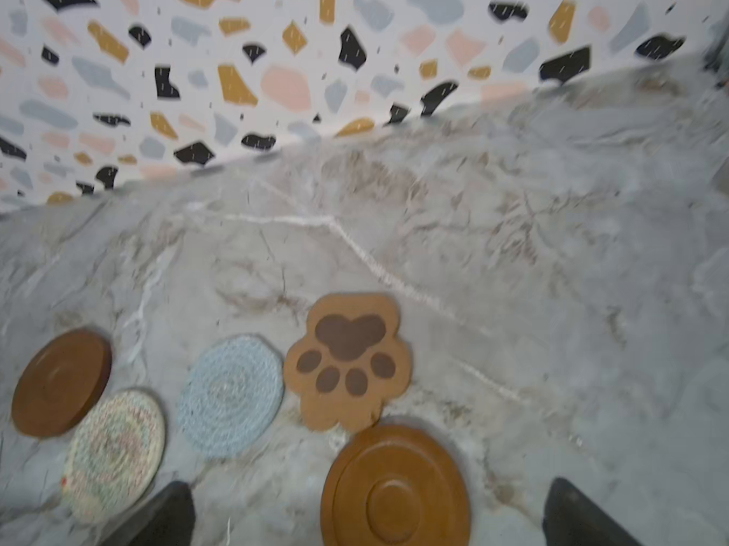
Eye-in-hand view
1. Which way should you move, and how far in each direction, so you point directly at the brown disc near <396, 502> (millimetres)?
right 22 and down 164
2. Euclidean distance, fingertips → the paw coaster near <349, 363> (millimetres)?
231
3. Advance the TCP 300 millimetres along its approach direction: would it remain short of the light-blue round near <231, 399>?
no
4. Relative to the gripper, how far over to the left or right is the light-blue round near <231, 399> (millimetres)?
left 125
5. how far forward must the claw go to be level with the brown disc near <396, 502>
In millimetres, please.
113
